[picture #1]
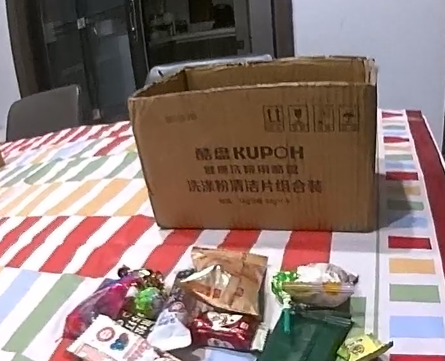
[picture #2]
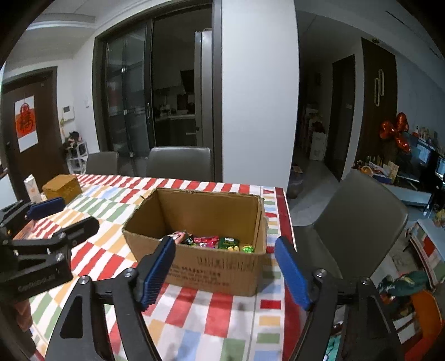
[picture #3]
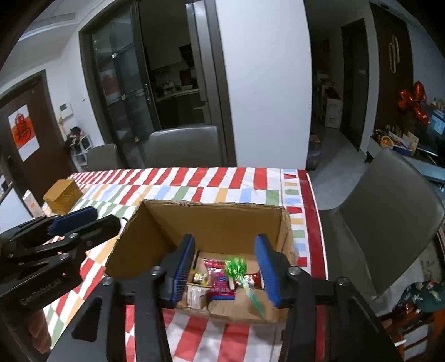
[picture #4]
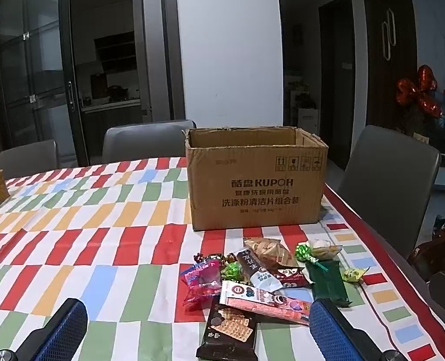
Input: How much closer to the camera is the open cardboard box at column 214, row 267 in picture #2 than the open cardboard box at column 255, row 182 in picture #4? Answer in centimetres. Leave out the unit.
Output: 19.6
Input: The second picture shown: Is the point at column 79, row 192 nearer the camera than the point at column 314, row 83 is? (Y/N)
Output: Y
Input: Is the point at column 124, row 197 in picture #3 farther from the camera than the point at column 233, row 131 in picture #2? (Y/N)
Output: N
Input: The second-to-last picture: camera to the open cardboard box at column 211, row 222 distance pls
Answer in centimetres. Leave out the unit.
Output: 26.7
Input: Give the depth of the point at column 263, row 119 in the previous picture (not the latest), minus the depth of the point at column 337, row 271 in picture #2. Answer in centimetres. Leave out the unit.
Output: 60.6
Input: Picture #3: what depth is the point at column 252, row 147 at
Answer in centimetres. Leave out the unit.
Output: 133.9
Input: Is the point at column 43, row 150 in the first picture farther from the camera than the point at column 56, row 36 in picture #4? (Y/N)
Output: N
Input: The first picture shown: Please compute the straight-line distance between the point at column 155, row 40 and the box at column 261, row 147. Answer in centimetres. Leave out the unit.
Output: 373.9
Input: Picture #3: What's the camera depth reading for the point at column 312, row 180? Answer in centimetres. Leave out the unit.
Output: 161.5
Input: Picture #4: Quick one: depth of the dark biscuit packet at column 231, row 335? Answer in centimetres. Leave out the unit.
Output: 24.3
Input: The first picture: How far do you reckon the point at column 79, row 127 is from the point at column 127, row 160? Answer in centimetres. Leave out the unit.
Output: 41.9
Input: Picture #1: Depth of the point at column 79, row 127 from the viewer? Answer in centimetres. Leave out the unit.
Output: 102.4
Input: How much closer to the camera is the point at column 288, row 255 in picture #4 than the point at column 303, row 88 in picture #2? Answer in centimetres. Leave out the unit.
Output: 284.9
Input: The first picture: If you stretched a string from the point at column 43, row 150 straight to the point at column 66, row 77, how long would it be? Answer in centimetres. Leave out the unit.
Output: 134.9
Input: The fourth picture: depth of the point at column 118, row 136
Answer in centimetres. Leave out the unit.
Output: 98.4
